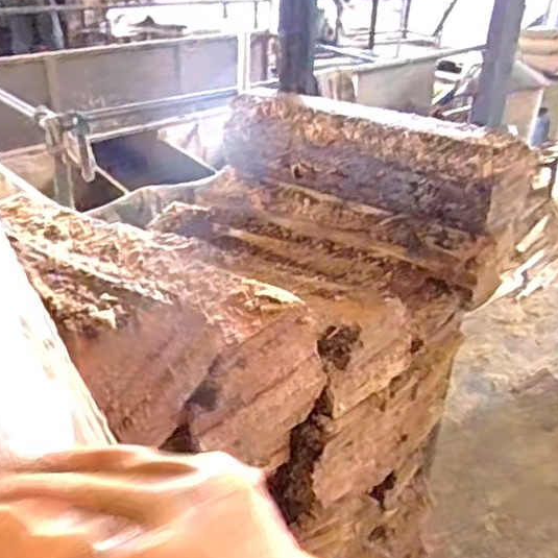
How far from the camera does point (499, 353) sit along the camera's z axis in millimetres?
2760

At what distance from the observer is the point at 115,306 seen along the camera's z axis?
0.493 metres

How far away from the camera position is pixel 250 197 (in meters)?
1.178

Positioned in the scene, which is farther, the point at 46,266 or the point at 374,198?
the point at 374,198

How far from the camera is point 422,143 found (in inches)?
36.44

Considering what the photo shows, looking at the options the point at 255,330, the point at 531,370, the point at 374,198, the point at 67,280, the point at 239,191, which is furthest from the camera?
the point at 531,370

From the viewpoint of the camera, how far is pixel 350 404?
78.1 centimetres

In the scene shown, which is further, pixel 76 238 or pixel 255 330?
pixel 76 238

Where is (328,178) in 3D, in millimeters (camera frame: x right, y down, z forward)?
(78, -160, 1044)

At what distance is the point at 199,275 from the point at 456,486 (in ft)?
5.370

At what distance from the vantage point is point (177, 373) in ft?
1.752

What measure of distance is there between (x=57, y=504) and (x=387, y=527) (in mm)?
1243

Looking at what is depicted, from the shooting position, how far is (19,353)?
14.95 inches

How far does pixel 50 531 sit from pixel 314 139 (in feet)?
2.984

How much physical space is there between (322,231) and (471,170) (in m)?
0.301

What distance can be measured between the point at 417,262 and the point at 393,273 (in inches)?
2.30

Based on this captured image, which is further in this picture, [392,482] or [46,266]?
[392,482]

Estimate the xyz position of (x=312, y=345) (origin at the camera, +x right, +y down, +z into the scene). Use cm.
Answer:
(3.6, 7.1, 69.9)

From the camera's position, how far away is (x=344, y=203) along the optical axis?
3.536 feet

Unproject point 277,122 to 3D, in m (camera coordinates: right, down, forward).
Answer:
(-0.002, -0.262, 1.097)

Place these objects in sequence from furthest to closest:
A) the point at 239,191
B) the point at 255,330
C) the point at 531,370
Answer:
the point at 531,370, the point at 239,191, the point at 255,330

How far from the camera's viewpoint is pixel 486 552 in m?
1.864

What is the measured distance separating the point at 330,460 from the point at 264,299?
0.985 ft
